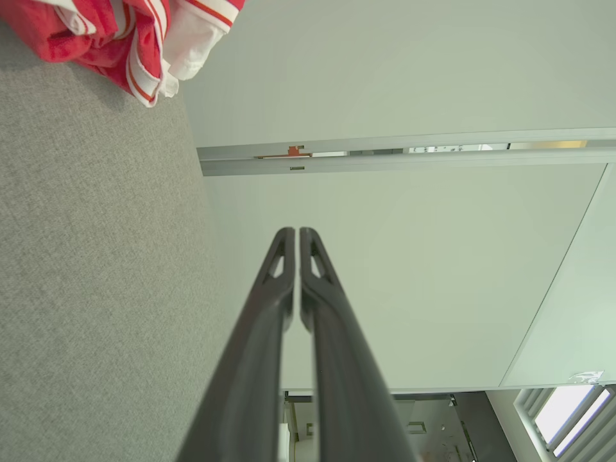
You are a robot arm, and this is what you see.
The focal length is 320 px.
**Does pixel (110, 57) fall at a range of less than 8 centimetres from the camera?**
Nope

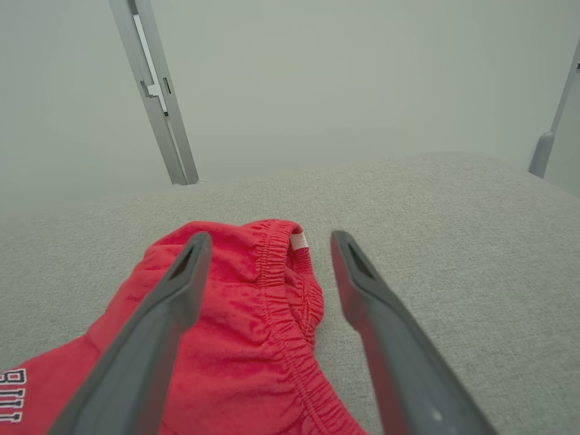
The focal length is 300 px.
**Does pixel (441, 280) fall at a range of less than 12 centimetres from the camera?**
Nope

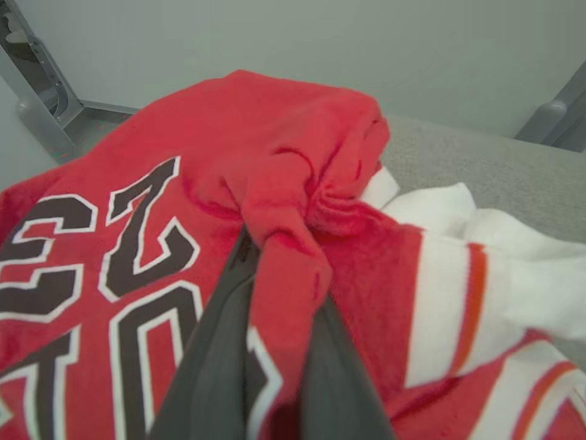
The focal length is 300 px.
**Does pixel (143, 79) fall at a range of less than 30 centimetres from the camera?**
Nope

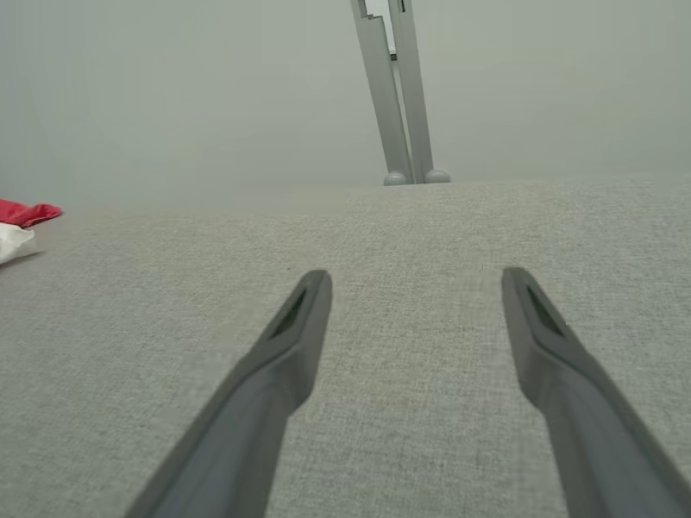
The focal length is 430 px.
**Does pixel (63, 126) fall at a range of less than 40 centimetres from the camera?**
Nope

